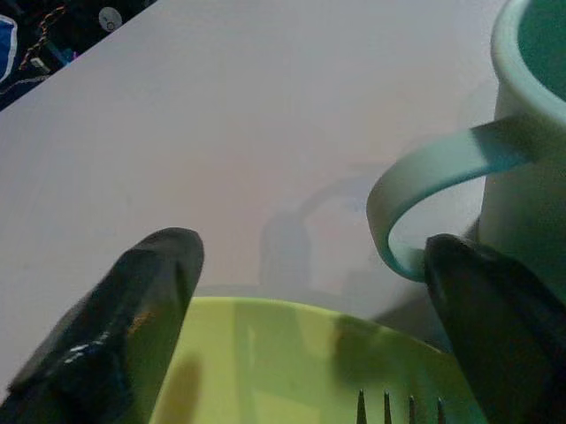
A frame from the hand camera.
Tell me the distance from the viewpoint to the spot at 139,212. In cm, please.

around 21.3 centimeters

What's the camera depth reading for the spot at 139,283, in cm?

around 6.8 centimeters

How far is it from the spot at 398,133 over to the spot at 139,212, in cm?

around 15.2 centimeters

